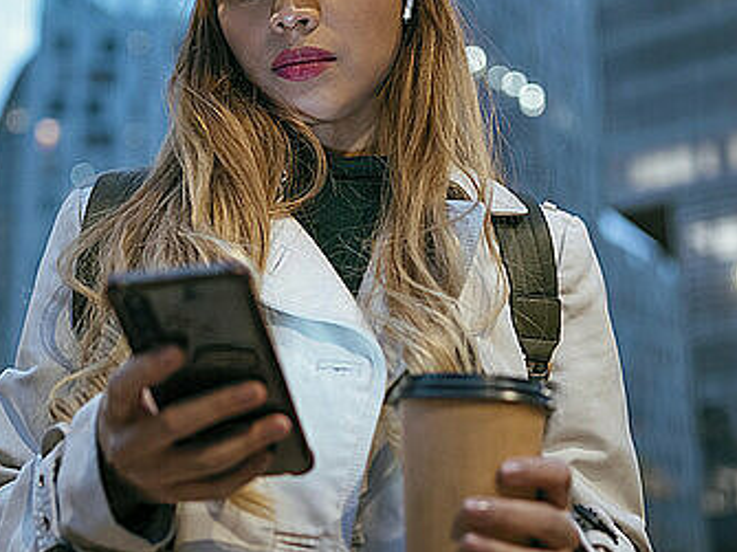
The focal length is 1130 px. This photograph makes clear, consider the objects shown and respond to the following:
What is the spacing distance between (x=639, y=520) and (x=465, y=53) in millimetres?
639

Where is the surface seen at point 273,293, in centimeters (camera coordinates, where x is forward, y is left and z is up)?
(114, 10, -2)

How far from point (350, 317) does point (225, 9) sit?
44cm

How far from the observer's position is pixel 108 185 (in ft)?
4.21

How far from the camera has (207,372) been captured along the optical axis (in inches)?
29.7

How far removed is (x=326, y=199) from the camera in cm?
135

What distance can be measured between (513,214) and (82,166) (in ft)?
37.8

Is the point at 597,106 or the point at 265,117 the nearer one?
the point at 265,117

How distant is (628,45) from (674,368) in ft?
38.9

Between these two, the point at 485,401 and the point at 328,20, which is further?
the point at 328,20

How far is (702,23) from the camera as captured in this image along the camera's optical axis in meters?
21.9

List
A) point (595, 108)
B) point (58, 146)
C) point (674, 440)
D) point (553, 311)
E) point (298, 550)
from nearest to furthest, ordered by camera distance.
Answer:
point (298, 550) < point (553, 311) < point (58, 146) < point (595, 108) < point (674, 440)

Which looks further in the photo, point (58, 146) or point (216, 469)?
point (58, 146)

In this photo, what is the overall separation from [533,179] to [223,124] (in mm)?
769

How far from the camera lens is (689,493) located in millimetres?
29015

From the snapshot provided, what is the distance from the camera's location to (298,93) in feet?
4.27

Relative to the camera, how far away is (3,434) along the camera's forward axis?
3.68ft

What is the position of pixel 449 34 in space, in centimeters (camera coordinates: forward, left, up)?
(144, -10, 31)

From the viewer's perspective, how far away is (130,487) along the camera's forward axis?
0.88m

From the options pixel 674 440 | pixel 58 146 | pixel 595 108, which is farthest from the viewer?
pixel 674 440

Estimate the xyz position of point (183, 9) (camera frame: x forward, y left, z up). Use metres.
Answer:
(1.62, 0.27, 0.39)

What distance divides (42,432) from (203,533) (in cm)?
20

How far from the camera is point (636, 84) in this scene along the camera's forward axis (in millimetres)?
25449
